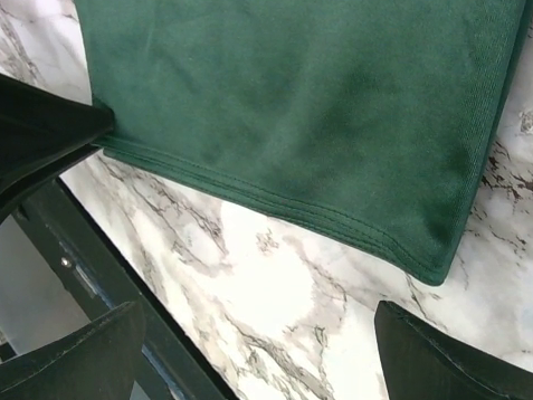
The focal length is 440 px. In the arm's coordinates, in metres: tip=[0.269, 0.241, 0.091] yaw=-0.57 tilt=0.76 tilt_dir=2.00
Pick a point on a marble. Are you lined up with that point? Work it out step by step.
Marble: pixel (276, 301)
Going straight down, the gripper lands at: (363, 235)
Gap right in the image ~ -0.055 m
Gap up in the image ~ -0.062 m
Image right, in the arm's axes = (cos(yaw), sin(yaw)) = (cos(-0.57), sin(-0.57)) = (0.842, -0.540)
Image up, in the arm's axes = (-sin(yaw), cos(yaw)) = (0.540, 0.842)
Move = gap right * image right + gap up * image up = -0.055 * (0.842, -0.540) + (-0.062) * (0.540, 0.842) = (-0.080, -0.023) m
Target = tip + move = (0.269, 0.241) + (-0.080, -0.023) = (0.189, 0.218) m
Distance to move = sqrt((-0.080)**2 + (-0.023)**2) = 0.083 m
Lined up (within 0.02 m)? 0.083 >= 0.02, so no
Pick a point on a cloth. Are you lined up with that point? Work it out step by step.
Cloth: pixel (333, 108)
Going straight down, the gripper lands at: (363, 235)
Gap right in the image ~ -0.018 m
Gap up in the image ~ 0.055 m
Image right, in the arm's axes = (cos(yaw), sin(yaw)) = (cos(-0.57), sin(-0.57)) = (0.842, -0.540)
Image up, in the arm's axes = (-sin(yaw), cos(yaw)) = (0.540, 0.842)
Move = gap right * image right + gap up * image up = -0.018 * (0.842, -0.540) + 0.055 * (0.540, 0.842) = (0.015, 0.056) m
Target = tip + move = (0.269, 0.241) + (0.015, 0.056) = (0.284, 0.297) m
Distance to move = sqrt(0.015**2 + 0.056**2) = 0.058 m
Lined up (within 0.02 m)? 0.058 >= 0.02, so no
